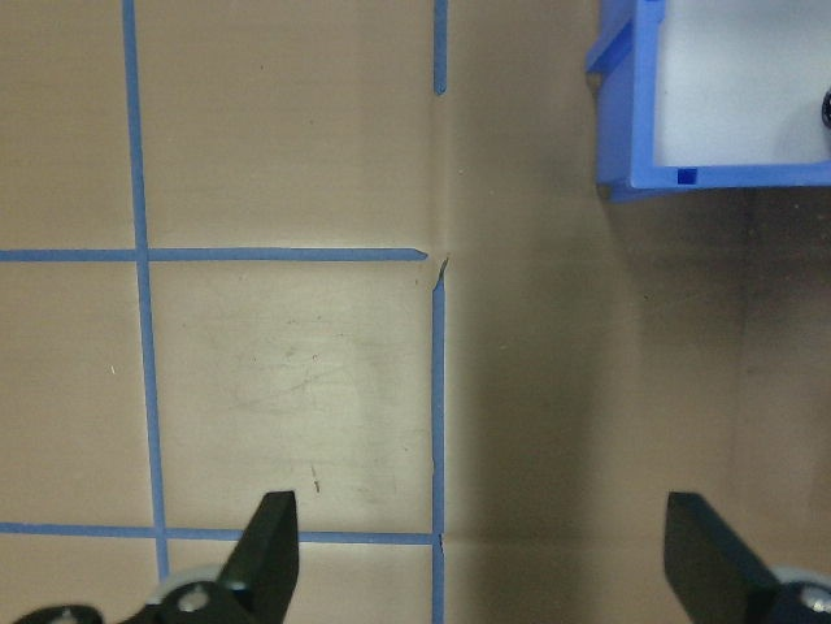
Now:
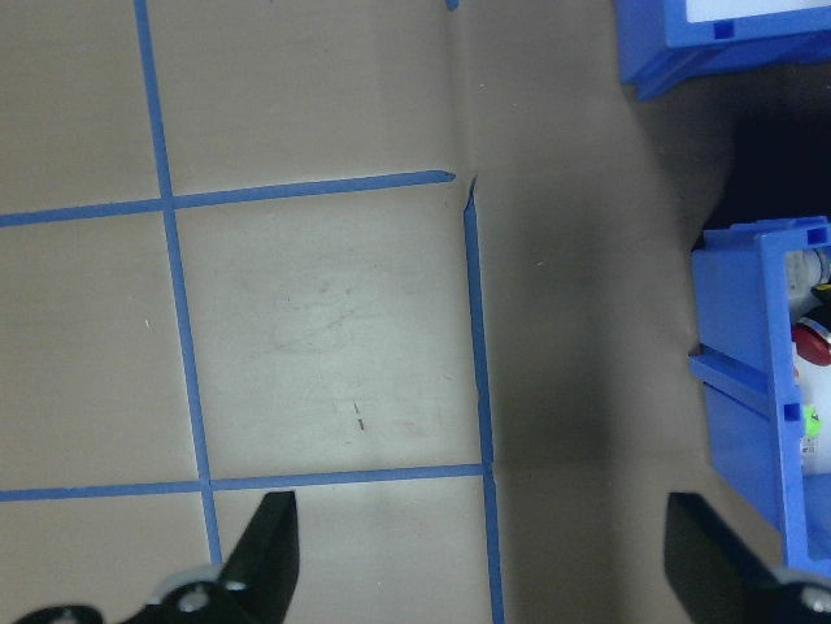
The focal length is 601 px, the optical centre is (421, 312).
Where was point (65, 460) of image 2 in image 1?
[21, 496]
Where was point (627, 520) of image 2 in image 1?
[568, 600]
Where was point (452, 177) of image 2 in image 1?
[424, 256]
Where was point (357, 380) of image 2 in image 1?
[317, 443]
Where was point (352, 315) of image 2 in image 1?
[316, 380]
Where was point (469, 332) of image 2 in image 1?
[430, 407]
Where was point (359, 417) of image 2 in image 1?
[315, 480]
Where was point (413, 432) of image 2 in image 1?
[367, 498]
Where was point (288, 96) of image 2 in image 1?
[270, 163]
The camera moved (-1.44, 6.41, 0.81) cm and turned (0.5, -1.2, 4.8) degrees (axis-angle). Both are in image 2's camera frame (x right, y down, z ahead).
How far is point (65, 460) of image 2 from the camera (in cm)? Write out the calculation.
Match in image 1: (21, 496)
Lens distortion: small
Without the rotation = (21, 496) rotated by (-0.5, 1.2, -4.8) degrees = (55, 531)
Shift in y = 531 - 460 = 71 px
Pixels from centre = 531 - 312 = 219 px
Depth = (focal length × move down - pixels from centre × move ahead) / shift = (601 × 6.41 - 219 × 0.81) / 71 = (3852.41 - 177.39) / 71 = 3675.02 / 71 = 51.8 cm
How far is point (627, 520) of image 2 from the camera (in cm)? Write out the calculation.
Match in image 1: (568, 600)
Lens distortion: small
Without the rotation = (568, 600) rotated by (-0.5, 1.2, -4.8) degrees = (606, 594)
Shift in y = 594 - 520 = 74 px
Pixels from centre = 594 - 312 = 282 px
Depth = (focal length × move down - pixels from centre × move ahead) / shift = (601 × 6.41 - 282 × 0.81) / 74 = (3852.41 - 228.42) / 74 = 3623.99 / 74 = 49.0 cm
